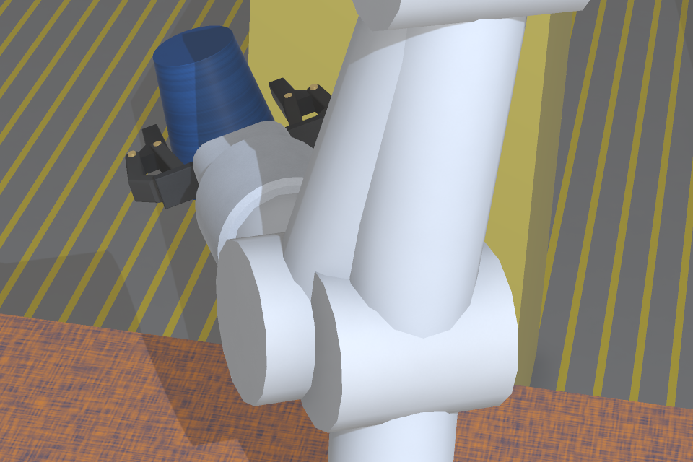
The z-distance from the camera to the spot at column 191, row 203 is 2.83 m.
The z-distance from the camera to the spot at column 590, row 130 is 3.06 m.
The z-distance from the camera to the spot at column 245, row 149 is 1.19 m.
The z-distance from the camera to the spot at column 382, row 390 is 1.04 m.
The z-distance from the camera to the spot at column 312, row 330 is 1.06 m.
The z-distance from the camera to the spot at column 114, row 377 is 1.30 m.
The picture puts the spot at column 554, row 363 at a depth of 2.56 m.
